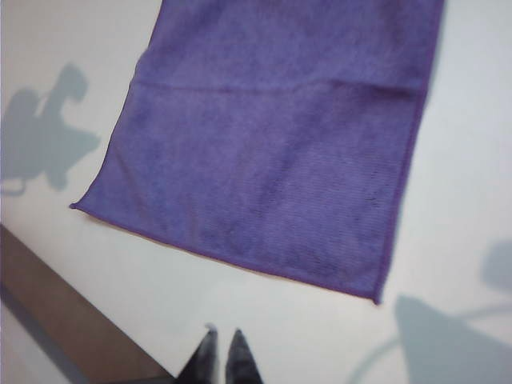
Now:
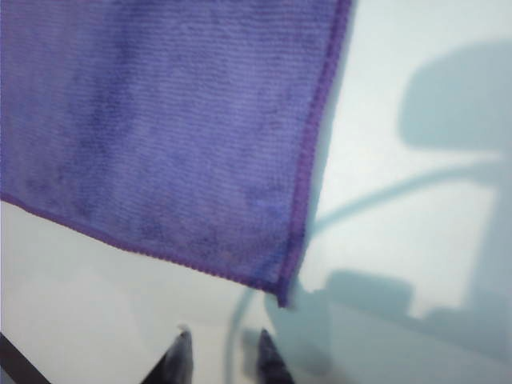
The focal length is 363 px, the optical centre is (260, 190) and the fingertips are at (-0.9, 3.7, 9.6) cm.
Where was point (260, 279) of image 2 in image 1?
[362, 290]
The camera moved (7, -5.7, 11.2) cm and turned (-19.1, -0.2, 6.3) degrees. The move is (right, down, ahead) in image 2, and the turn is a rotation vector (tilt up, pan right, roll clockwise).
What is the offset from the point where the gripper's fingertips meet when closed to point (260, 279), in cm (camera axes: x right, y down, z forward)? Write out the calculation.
Same point in image 1: (362, 290)
Lens distortion: small
Without the rotation = (362, 290) rotated by (19.1, 0.2, -6.3) degrees = (364, 155)
Parallax in y = 155 − 279 = -124 px
Pixels from centre = 155 − 190 = -35 px
Depth = (focal length × move down − pixels from centre × move ahead) / parallax = (363 × (-5.7) − (-35) × 11.2) / (-124) = (-2069.1 − (-392)) / (-124) = -1677.1 / (-124) = 13.5 cm
Right of the camera = (x − centre x) × depth / focal length = (260 − 260) × 13.5 / 363 = 0.0 cm
Down from the camera = (y − centre y) × depth / focal length = (279 − 190) × 13.5 / 363 = 3.3 cm
From the fingertips = (right, down, depth) − fingertips = (0.0, 3.3, 13.5) − (-0.9, 3.7, 9.6) = (0.9, -0.4, 3.9) cm
Is that point where the fingertips would close? no
